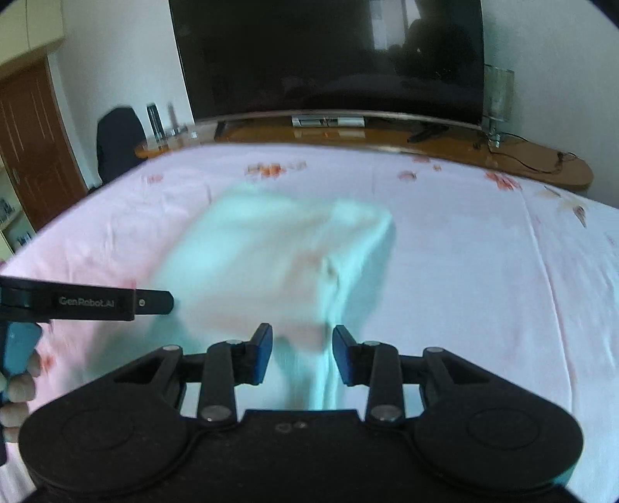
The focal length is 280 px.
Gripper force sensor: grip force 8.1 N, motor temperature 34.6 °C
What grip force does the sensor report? 8.1 N
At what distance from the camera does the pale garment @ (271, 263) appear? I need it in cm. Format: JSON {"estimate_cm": 26}
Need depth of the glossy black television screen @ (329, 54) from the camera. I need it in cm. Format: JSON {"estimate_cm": 76}
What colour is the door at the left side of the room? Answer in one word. Brown
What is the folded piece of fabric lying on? The folded fabric is lying on a pale pink sheet with a floral print.
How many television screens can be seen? One
